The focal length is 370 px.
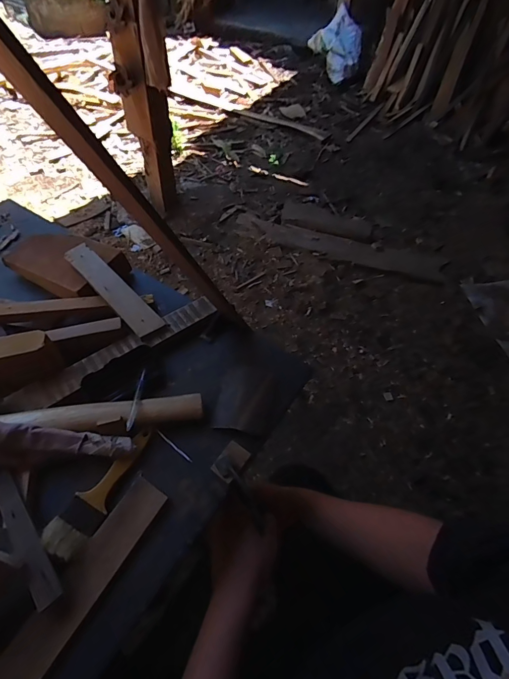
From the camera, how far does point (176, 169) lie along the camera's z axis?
2444 mm

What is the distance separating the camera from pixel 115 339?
1.871 feet

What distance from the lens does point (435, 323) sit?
164.7 centimetres

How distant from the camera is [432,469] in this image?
1.26 m

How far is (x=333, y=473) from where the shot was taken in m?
1.27

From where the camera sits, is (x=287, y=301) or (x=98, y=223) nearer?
(x=287, y=301)

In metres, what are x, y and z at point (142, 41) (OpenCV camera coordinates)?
(-0.432, -1.147, 1.443)

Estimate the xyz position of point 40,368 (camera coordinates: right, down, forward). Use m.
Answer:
(-0.311, 0.042, 0.547)

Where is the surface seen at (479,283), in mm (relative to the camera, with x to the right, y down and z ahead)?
(1110, -275, 1850)

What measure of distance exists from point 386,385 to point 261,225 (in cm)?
110.9

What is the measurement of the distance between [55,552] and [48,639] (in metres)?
0.07

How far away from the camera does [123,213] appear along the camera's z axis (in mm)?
1979

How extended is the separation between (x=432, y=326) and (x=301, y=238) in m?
0.79

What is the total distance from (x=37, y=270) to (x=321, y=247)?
1567 mm

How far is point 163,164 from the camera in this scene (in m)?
1.88

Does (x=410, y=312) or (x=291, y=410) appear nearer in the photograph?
(x=291, y=410)

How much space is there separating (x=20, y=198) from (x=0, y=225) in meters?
1.68

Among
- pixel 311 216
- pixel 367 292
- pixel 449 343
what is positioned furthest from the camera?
pixel 311 216

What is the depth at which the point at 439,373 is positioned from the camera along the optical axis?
148.1 centimetres

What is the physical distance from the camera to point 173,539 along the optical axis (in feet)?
1.44

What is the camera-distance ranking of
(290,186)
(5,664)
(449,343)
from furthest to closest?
(290,186) → (449,343) → (5,664)

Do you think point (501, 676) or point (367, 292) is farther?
point (367, 292)

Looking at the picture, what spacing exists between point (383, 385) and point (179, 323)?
1.07m
